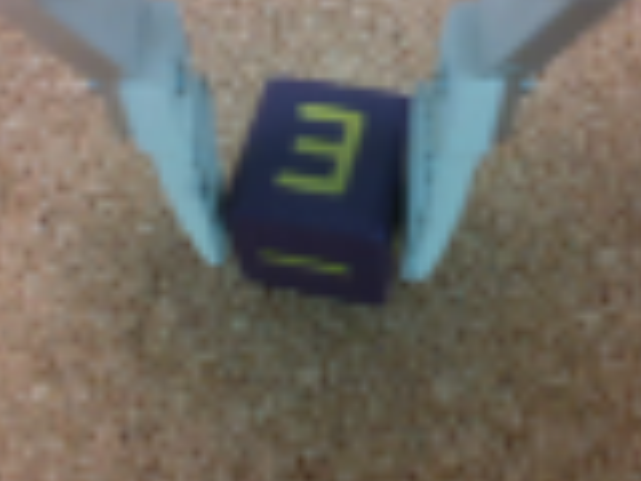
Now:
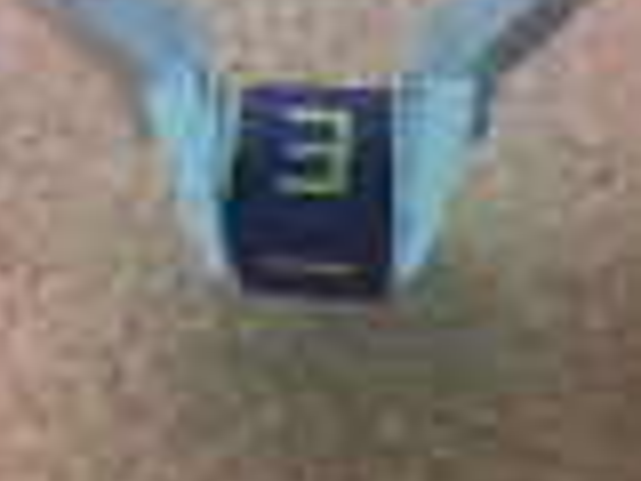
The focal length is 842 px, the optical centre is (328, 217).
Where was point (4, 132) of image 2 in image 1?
[14, 62]
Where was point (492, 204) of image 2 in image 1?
[559, 144]
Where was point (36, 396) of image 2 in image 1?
[50, 351]
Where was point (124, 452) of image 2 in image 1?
[148, 413]
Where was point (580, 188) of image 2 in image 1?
out of view
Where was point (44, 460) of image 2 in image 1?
[60, 421]
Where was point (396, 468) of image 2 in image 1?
[454, 436]
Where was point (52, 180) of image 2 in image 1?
[67, 114]
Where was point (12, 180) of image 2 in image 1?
[23, 114]
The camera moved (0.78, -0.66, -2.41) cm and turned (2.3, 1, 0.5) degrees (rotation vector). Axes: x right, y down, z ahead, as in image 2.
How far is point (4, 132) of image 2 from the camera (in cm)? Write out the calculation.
Match in image 1: (14, 62)
Lens distortion: small
Corrected for the turn = (14, 62) rotated by (-2.3, -1, -0.5) degrees = (-2, 99)
Shift in y = 99 − 132 = -33 px
Pixels from centre = 99 − 217 = -118 px
Depth = (focal length × move down − pixels from centre × move ahead) ÷ shift = (842 × (-0.66) − (-118) × (-2.41)) ÷ (-33) = (-555.72 − 284.38) ÷ (-33) = -840.1 ÷ (-33) = 25.5 cm
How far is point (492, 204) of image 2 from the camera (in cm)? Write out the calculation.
Match in image 1: (559, 144)
Lens distortion: small
Corrected for the turn = (559, 144) rotated by (-2.3, -1, -0.5) degrees = (542, 176)
Shift in x = 542 − 492 = 50 px
Pixels from centre = 542 − 328 = 214 px
Depth = (focal length × move right − pixels from centre × move ahead) ÷ shift = (842 × 0.78 − 214 × (-2.41)) ÷ 50 = (656.76 − (-515.74)) ÷ 50 = 1172.5 ÷ 50 = 23.4 cm
